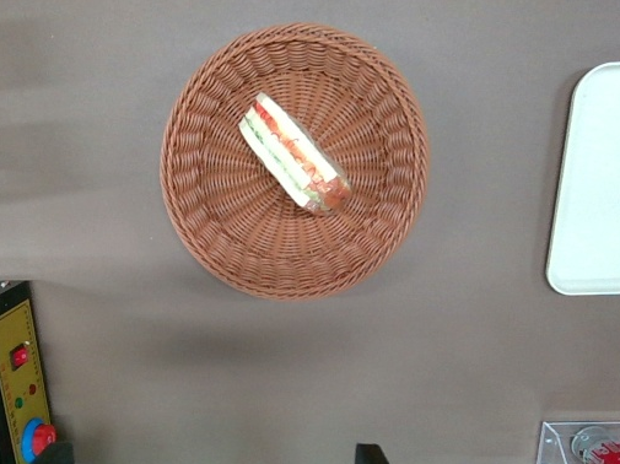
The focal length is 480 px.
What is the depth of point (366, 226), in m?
0.571
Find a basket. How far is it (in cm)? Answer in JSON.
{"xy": [226, 219], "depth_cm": 58.7}
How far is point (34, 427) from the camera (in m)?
0.628
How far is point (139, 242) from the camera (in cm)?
61.3
